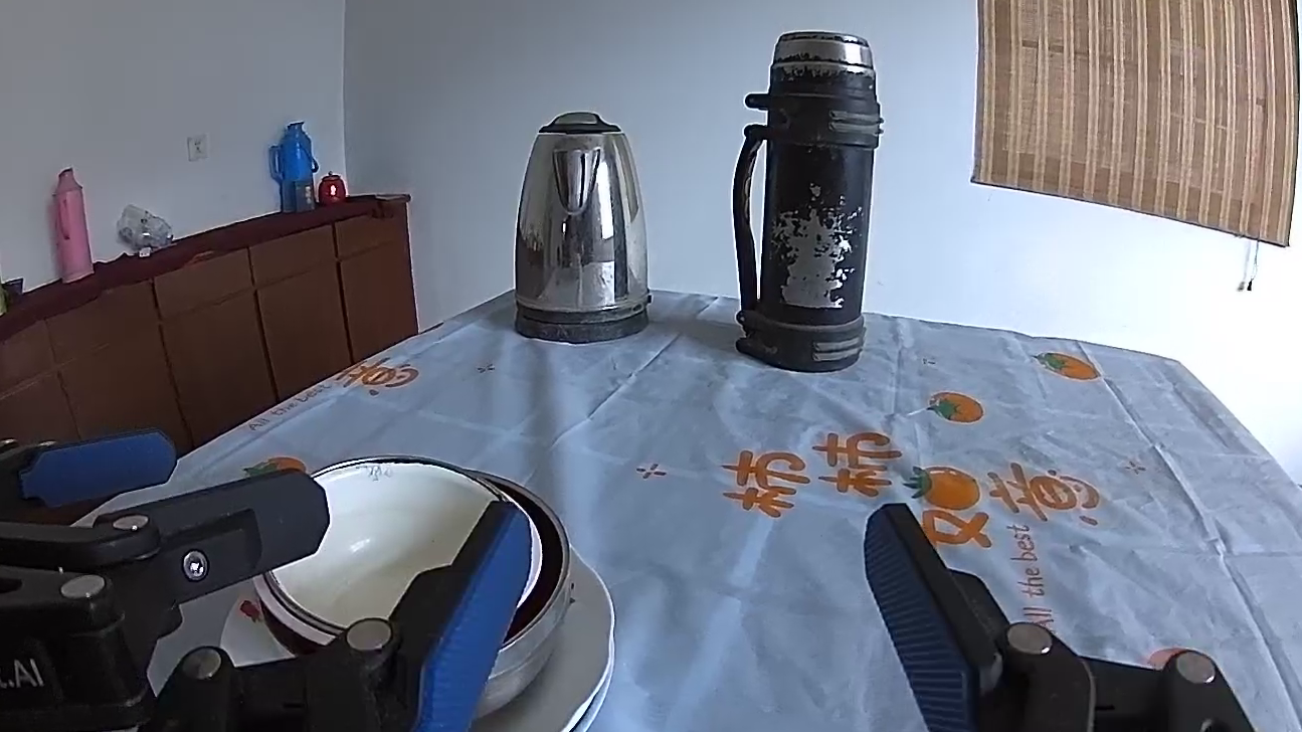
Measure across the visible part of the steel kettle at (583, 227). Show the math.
Physical span: about 14.4 cm
Edge pixels: (517, 227), (643, 227)
Apparent span = 643 - 517 = 126 px
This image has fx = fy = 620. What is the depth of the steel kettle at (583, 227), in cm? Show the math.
Distance from the camera = focal length * physical span / apparent span = 620 * 14.4 / 126 = 70.9 cm
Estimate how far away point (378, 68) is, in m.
2.215
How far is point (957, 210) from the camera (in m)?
1.697
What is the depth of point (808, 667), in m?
0.263
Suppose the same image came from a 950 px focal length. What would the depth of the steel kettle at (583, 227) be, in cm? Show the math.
Distance from the camera = focal length * physical span / apparent span = 950 * 14.4 / 126 = 108.6 cm
